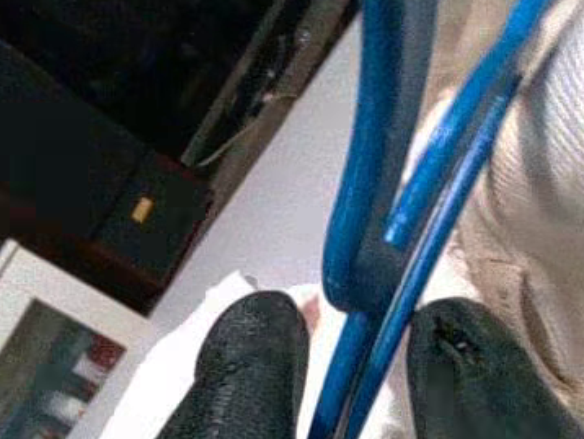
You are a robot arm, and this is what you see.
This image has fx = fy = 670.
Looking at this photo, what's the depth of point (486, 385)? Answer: 3 inches
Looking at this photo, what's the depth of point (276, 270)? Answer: 18 inches
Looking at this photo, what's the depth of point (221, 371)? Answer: 3 inches
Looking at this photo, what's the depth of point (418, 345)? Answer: 4 inches
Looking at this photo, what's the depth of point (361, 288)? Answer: 3 inches
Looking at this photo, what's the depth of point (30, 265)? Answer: 44 inches
